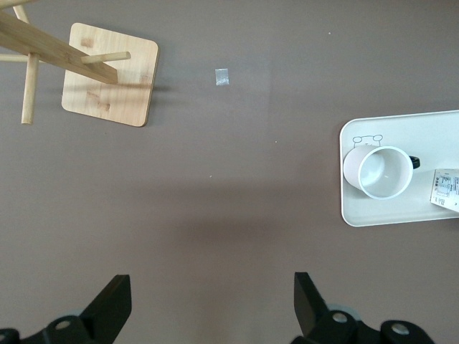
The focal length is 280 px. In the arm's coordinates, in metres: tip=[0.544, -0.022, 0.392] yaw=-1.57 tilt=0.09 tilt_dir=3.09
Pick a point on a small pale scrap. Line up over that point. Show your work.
Small pale scrap: at (222, 79)
Going straight down, the gripper lands at: (227, 170)
Error right in the image ≈ -0.006 m
Error up in the image ≈ 0.175 m
Image right, in the arm's axes = (cos(yaw), sin(yaw)) = (cos(-1.57), sin(-1.57)) = (0.001, -1.000)
Image up, in the arm's axes = (-sin(yaw), cos(yaw)) = (1.000, 0.001)
Move = error right × image right + error up × image up = -0.006 × (0.001, -1.000) + 0.175 × (1.000, 0.001) = (0.175, 0.006) m
Target = tip + move = (0.544, -0.022) + (0.175, 0.006) = (0.719, -0.016) m
Distance to move = √(0.175² + 0.006²) = 0.175 m
Lined up before moving (within 0.02 m)? 0.175 ≥ 0.02, so no
